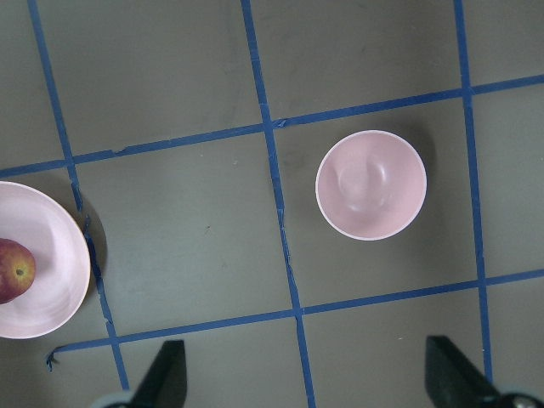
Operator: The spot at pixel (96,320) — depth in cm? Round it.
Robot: 51 centimeters.
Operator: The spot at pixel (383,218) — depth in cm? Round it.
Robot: 46 centimeters.
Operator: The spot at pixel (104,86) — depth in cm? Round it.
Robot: 46 centimeters.
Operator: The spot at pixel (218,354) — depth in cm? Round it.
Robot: 52 centimeters.
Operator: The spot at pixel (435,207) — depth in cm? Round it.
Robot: 48 centimeters.
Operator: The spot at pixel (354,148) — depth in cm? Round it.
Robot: 45 centimeters.
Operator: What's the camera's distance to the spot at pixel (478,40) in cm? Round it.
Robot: 45 centimeters.
